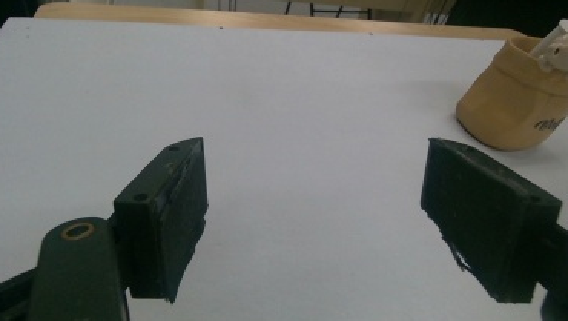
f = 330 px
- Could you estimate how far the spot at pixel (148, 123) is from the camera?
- 24.0 centimetres
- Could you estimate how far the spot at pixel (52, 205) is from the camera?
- 18.0 centimetres
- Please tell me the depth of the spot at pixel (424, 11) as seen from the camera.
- 172.2 centimetres
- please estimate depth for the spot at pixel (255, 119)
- 26.5 centimetres
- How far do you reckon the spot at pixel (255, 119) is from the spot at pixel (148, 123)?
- 8.0 centimetres
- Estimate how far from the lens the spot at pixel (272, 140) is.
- 25.0 centimetres
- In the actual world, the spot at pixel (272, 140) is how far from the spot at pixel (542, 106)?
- 21.3 centimetres
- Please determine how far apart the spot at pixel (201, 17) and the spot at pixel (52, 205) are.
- 33.8 centimetres
